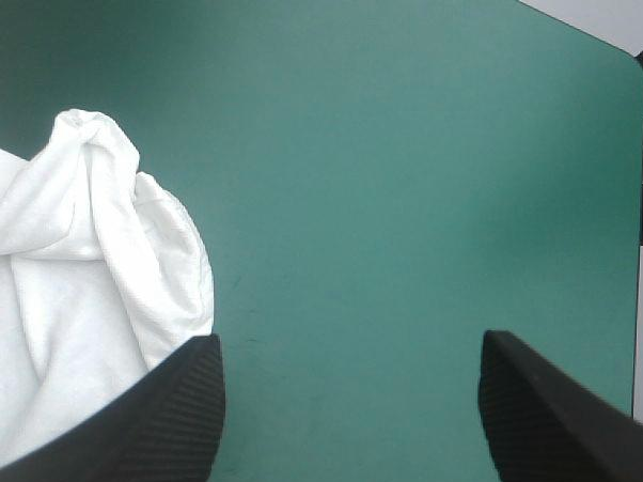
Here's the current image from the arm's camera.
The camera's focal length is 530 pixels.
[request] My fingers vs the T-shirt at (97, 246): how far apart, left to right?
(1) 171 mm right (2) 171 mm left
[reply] 2
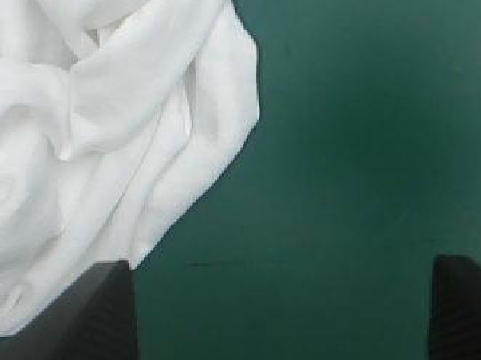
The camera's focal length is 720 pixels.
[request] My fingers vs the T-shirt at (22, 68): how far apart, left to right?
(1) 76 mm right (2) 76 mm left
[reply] 2
